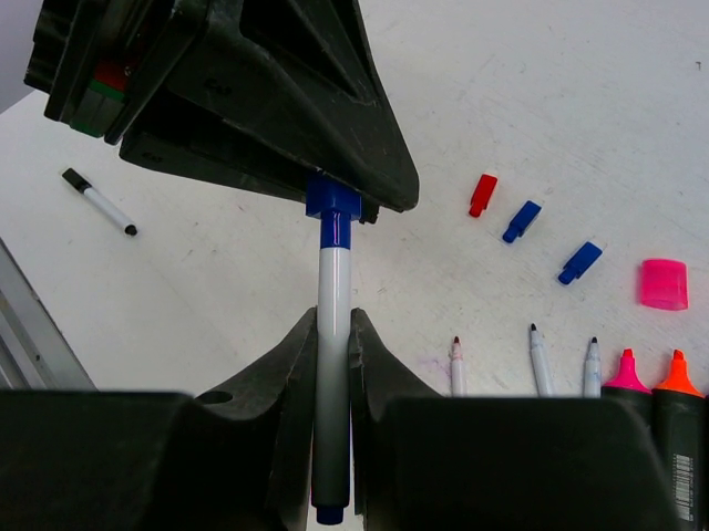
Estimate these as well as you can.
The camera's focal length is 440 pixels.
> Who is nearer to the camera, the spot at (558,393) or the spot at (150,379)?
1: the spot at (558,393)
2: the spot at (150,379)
1
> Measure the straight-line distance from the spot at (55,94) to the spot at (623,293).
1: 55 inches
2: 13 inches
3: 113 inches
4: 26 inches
2
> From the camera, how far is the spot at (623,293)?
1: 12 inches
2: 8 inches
1
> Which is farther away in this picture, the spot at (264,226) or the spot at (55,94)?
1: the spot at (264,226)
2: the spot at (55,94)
1
